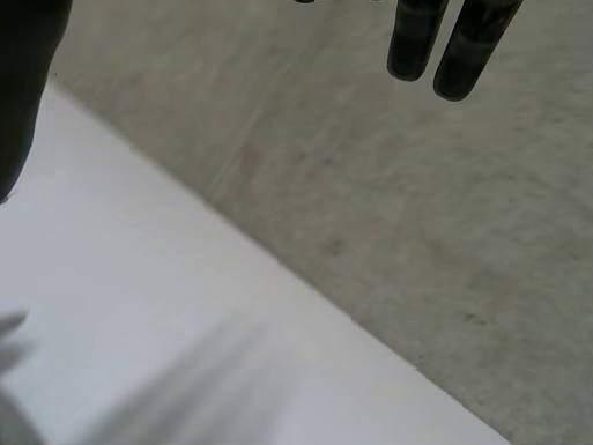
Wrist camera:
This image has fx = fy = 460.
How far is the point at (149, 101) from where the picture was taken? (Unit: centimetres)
72.1 centimetres
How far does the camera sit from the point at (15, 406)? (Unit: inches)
11.1 inches
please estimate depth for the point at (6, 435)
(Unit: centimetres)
26.7 centimetres
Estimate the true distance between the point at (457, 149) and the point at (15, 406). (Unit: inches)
21.2 inches
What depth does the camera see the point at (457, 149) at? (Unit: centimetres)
59.4 centimetres
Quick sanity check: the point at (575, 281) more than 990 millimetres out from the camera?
no
